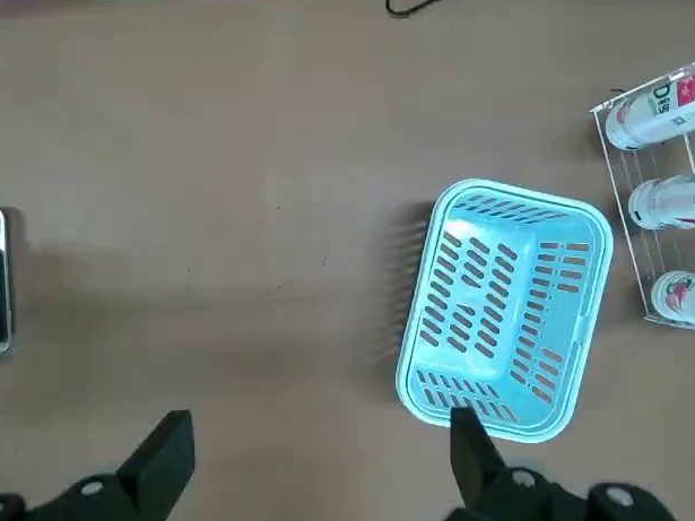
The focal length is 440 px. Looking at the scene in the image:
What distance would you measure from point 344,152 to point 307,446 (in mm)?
424

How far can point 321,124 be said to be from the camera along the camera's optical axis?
60.6 cm

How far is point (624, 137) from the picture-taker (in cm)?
56.2

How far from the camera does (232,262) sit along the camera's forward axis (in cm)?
61.6

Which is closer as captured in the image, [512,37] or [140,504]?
[140,504]

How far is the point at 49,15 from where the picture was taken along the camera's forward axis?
596 millimetres

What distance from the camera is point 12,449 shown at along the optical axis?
63.0cm

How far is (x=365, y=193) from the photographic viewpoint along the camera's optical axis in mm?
611

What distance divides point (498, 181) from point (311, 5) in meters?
0.356

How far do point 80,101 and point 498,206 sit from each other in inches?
22.77

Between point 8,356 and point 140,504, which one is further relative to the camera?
point 8,356

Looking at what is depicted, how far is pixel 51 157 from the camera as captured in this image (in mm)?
607

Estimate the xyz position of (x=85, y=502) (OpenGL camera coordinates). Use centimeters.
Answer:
(-5.6, -5.2, -9.4)

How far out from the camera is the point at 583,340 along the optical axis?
0.477 m

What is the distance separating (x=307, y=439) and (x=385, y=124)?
1.510 feet

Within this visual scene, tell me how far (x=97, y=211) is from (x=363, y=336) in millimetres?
412

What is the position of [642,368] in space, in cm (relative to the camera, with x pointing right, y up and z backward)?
(42.8, -15.8, -62.8)

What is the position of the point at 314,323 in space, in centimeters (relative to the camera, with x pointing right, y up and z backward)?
(-4.6, -9.0, -62.2)

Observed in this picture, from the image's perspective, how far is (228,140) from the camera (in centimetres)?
60.6

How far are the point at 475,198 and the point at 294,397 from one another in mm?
370

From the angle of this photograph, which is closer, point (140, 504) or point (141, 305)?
point (140, 504)
